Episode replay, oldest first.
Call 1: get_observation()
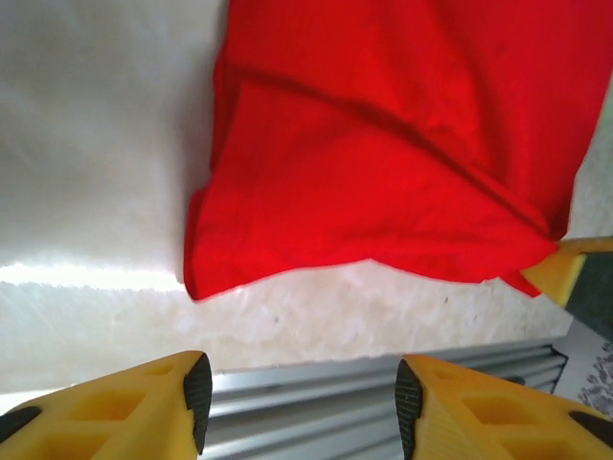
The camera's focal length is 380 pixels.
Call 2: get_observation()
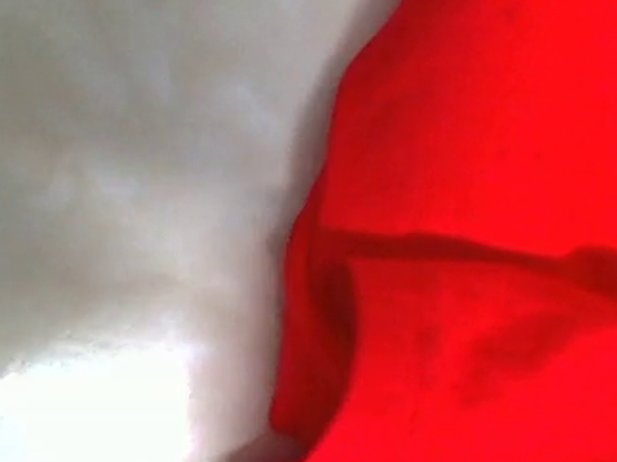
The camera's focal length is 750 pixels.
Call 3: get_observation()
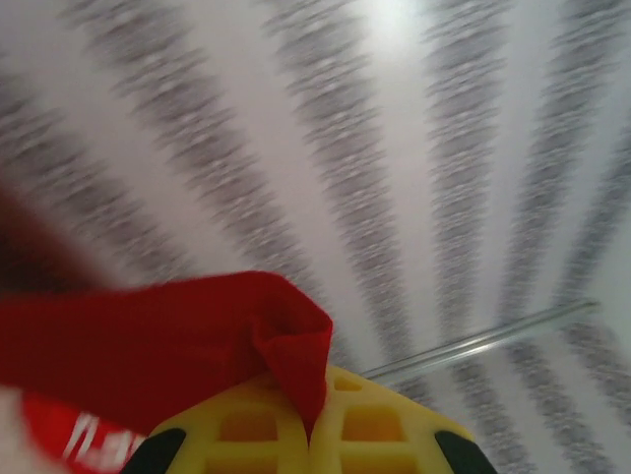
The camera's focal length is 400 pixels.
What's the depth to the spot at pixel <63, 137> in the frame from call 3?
13.8 inches
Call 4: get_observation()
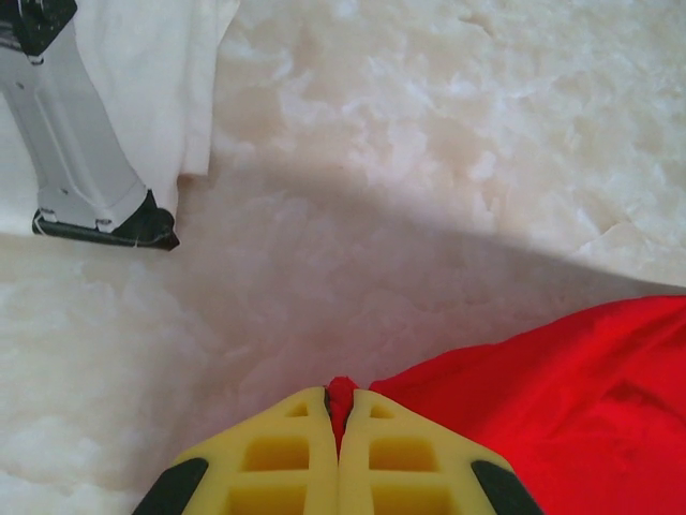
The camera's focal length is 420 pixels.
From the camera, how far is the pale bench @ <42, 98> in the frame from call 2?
4.2 inches
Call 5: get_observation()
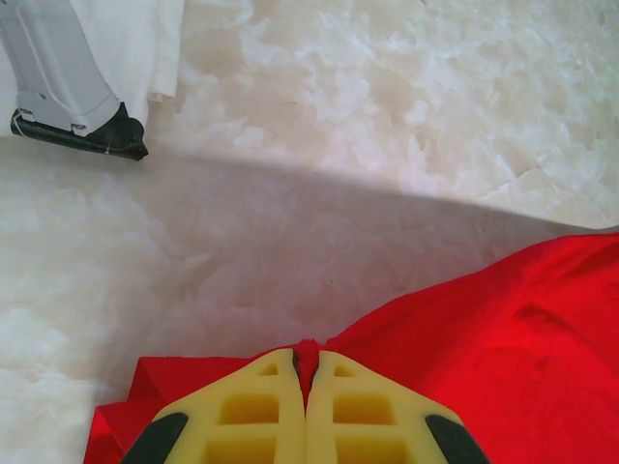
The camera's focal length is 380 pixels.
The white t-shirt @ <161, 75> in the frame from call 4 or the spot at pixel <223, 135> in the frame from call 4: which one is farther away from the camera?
The spot at pixel <223, 135> in the frame from call 4
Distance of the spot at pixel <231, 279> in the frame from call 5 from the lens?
9.1 inches
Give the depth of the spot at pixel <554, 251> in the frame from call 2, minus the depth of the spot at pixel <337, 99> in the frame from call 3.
-9.6 inches
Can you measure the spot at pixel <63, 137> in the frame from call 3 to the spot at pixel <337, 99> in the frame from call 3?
10.1 inches
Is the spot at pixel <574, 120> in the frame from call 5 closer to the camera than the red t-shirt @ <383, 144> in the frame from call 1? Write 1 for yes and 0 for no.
0
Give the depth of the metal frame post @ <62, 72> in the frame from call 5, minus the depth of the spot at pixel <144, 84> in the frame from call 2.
3.3 inches
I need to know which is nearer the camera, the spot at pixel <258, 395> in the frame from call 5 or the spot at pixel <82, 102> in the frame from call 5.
The spot at pixel <258, 395> in the frame from call 5
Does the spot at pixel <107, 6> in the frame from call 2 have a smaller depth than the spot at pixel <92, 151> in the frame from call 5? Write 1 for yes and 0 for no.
1
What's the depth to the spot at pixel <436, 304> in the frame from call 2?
5.4 inches
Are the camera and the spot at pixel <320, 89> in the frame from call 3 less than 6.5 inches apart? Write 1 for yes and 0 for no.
0
